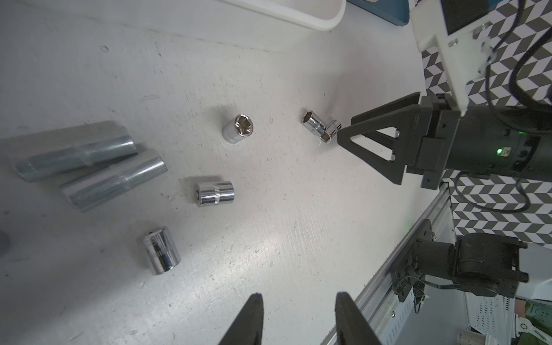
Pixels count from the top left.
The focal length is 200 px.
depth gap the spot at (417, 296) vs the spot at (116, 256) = 23.5 centimetres
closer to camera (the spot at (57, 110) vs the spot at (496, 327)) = the spot at (57, 110)
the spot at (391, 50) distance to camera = 38.7 centimetres
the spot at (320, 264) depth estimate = 23.5 centimetres
